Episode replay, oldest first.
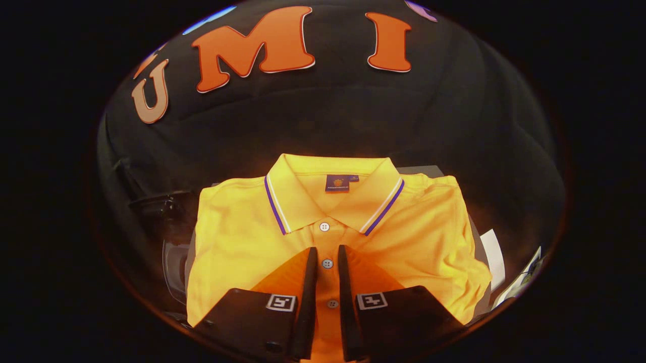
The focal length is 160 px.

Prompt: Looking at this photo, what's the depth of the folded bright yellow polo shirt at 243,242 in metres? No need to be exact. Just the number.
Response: 0.15

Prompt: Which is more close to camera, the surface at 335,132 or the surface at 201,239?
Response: surface at 201,239

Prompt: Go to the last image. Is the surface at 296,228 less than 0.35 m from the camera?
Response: Yes

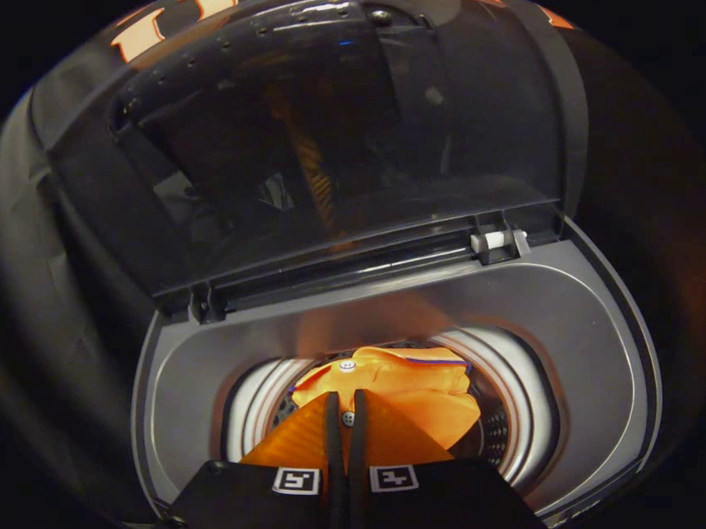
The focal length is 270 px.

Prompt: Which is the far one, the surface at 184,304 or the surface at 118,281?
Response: surface at 118,281

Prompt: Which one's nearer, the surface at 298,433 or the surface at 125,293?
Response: surface at 298,433

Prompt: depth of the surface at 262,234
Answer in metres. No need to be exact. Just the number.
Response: 0.20

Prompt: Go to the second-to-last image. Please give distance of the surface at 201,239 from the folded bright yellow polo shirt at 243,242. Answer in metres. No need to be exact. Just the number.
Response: 0.07

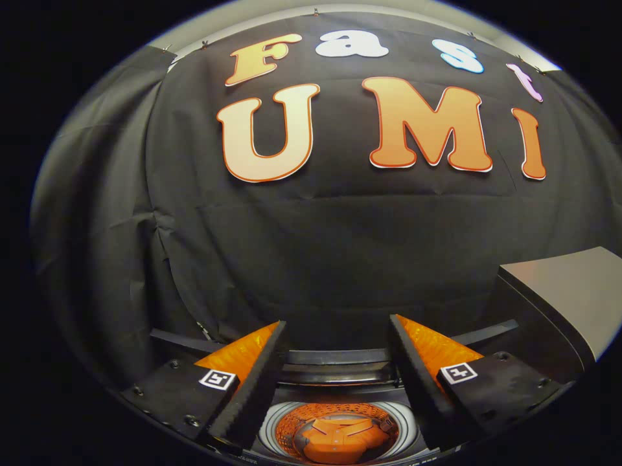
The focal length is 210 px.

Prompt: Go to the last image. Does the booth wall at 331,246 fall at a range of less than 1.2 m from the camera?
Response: Yes

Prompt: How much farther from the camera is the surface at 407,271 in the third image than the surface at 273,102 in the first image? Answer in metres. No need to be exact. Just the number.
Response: 0.09

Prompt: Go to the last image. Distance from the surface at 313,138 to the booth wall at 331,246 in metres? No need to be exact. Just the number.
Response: 0.32

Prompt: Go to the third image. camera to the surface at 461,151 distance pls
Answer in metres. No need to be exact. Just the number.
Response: 0.40

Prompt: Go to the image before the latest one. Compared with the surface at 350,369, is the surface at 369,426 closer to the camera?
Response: Yes

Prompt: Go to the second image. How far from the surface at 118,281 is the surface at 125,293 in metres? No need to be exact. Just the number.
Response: 0.04

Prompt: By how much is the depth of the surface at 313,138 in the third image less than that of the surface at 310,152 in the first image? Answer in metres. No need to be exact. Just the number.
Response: 0.15

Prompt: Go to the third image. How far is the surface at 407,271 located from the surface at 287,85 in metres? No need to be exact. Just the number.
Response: 0.69

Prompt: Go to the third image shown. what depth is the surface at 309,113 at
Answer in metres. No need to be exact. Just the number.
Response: 0.45

